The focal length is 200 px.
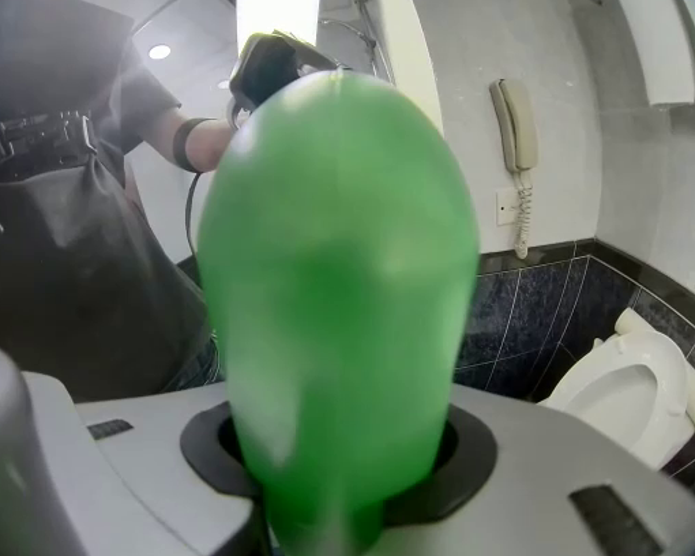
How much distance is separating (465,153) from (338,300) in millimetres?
536

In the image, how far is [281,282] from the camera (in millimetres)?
47

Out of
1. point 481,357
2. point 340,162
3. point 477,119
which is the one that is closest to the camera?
point 340,162

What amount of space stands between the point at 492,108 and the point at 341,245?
592mm

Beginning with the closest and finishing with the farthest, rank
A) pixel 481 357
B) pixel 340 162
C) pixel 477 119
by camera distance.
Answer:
pixel 340 162 < pixel 477 119 < pixel 481 357

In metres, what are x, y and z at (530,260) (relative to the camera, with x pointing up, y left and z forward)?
(0.044, -0.550, 0.500)

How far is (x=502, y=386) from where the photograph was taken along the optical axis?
2.553 feet

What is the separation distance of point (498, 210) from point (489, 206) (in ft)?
0.083

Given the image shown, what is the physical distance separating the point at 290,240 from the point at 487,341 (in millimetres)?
824

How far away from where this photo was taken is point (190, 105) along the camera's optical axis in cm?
94.9

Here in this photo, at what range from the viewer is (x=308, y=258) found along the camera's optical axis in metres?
0.046

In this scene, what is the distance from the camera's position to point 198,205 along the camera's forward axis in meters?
0.935

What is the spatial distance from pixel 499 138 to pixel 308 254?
588 millimetres

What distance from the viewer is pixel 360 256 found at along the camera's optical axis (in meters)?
0.045

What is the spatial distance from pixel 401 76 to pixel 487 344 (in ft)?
3.072

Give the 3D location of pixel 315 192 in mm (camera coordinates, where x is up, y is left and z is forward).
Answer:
(20, 7, 45)

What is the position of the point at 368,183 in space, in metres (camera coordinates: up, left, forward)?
(0.022, -0.005, 0.045)

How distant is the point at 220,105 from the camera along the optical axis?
1007mm

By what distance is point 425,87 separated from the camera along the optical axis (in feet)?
1.246

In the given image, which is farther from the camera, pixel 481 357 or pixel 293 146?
pixel 481 357

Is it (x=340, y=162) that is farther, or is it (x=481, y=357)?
(x=481, y=357)

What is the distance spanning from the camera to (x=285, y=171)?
0.151ft
